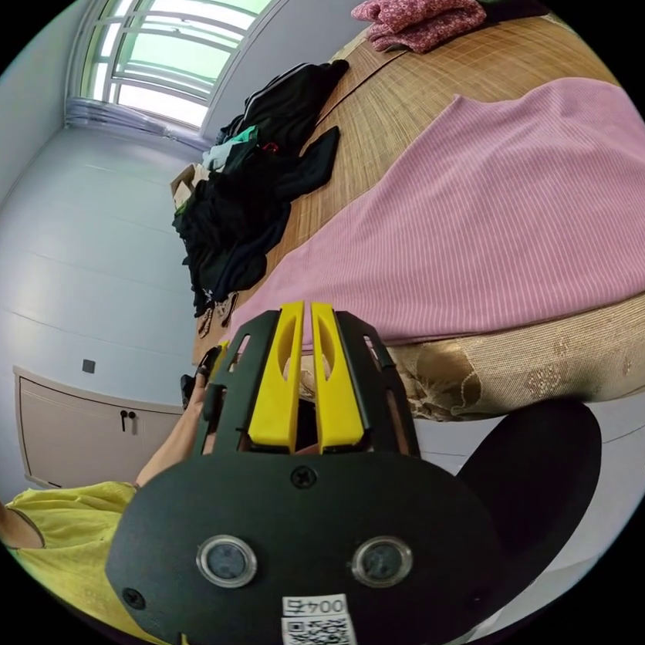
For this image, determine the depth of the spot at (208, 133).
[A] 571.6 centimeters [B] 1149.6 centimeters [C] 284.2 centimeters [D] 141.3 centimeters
[D]
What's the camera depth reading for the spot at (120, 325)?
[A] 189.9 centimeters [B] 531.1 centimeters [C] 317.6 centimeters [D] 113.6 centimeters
[D]
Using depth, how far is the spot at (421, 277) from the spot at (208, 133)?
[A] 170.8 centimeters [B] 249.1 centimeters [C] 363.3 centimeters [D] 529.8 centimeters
[B]
